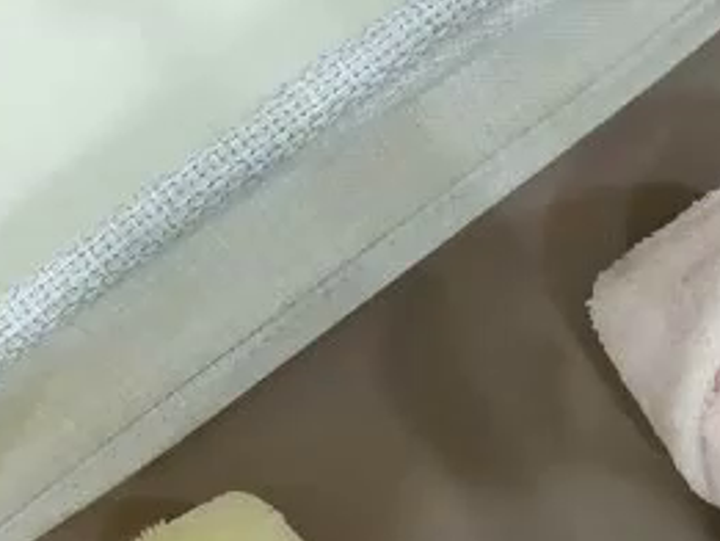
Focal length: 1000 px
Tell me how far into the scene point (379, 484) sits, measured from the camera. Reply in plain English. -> 23.5cm, roughly.
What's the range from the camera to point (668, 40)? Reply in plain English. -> It's roughly 23.8cm from the lens.
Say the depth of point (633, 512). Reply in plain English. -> Its depth is about 23.1cm.
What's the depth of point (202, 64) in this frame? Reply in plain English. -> Point (202, 64) sits about 24.8cm away.
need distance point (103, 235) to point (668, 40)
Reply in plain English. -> Somewhere around 17.4cm.
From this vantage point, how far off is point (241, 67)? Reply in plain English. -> 24.7cm or so.
